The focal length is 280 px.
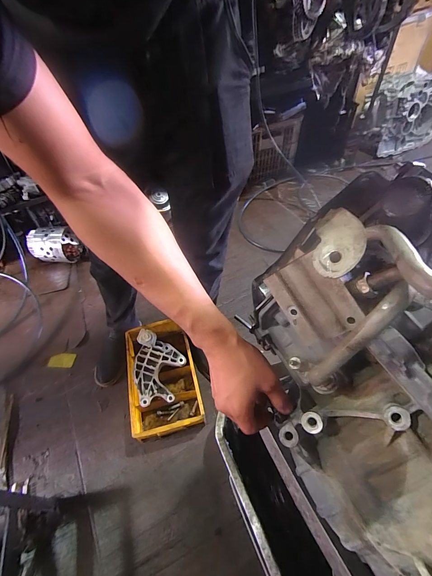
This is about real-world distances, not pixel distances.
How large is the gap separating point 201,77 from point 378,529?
0.588 metres

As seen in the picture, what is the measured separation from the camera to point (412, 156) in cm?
172.3

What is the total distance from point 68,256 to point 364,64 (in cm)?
151.5

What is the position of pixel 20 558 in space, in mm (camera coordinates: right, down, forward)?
(-494, 682, 670)

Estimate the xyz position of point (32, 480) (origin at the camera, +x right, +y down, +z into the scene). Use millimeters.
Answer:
(-517, 543, 757)

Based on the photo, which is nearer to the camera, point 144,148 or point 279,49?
point 144,148

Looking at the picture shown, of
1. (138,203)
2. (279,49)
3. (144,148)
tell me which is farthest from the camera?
(279,49)

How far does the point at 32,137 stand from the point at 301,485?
20.45 inches

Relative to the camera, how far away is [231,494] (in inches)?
27.24

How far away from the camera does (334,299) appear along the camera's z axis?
0.760ft

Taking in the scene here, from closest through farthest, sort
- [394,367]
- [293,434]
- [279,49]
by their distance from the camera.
1. [394,367]
2. [293,434]
3. [279,49]

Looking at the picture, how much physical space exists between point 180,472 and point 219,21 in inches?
37.58

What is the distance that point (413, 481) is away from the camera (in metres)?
0.249

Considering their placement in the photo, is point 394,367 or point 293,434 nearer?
point 394,367

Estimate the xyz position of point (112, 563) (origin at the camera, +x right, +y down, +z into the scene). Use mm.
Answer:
(-250, 666, 644)

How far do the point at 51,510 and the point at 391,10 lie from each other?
2064mm

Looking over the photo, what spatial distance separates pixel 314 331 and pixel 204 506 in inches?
26.95

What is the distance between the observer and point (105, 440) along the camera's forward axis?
2.619 ft

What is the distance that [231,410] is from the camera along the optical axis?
1.072ft

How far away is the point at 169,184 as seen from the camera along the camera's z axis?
53.1 centimetres

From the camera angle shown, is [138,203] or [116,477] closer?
[138,203]

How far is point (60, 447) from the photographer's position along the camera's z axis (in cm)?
80.8

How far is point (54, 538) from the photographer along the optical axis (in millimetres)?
680
